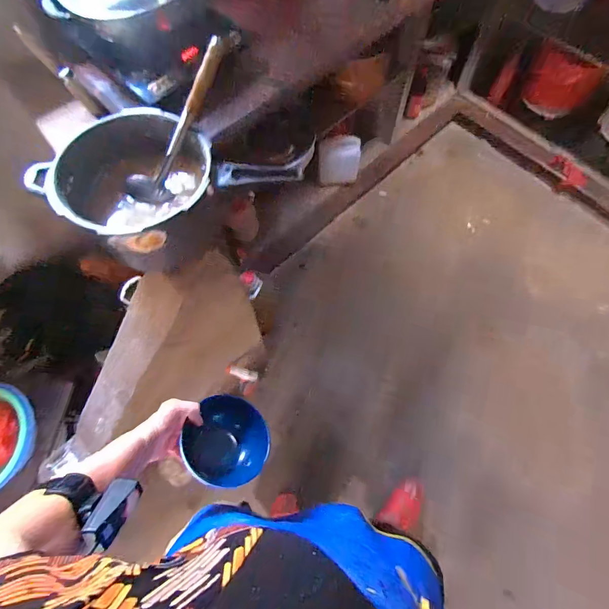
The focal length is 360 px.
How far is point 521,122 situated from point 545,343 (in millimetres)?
1052

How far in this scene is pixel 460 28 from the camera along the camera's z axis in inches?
62.63

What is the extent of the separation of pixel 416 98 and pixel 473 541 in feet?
5.863

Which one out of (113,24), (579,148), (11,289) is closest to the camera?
(113,24)

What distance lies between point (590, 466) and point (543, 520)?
0.835ft

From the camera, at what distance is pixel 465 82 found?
173.1 centimetres

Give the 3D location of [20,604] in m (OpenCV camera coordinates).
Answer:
(-0.164, 0.173, 0.209)

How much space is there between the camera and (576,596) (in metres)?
1.171

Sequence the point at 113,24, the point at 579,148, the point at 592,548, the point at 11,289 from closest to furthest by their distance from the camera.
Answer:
the point at 113,24, the point at 592,548, the point at 11,289, the point at 579,148

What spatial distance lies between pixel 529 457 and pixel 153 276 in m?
1.506

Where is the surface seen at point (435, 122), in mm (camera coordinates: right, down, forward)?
(638, -884, 1763)

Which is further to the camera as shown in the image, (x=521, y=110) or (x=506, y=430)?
(x=521, y=110)

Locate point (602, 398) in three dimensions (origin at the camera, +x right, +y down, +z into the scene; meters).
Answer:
(1.093, 0.347, 1.330)

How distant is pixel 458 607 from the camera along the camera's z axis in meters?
1.248

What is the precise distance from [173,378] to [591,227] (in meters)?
1.724

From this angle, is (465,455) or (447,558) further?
(465,455)

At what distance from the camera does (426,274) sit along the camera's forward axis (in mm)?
1732

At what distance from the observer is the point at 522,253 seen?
1.573m

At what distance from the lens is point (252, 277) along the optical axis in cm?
114.7

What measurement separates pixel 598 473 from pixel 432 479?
1.847 ft

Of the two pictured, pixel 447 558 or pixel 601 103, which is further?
pixel 601 103

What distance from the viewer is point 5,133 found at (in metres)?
1.197

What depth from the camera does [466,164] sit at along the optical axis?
162.2 centimetres
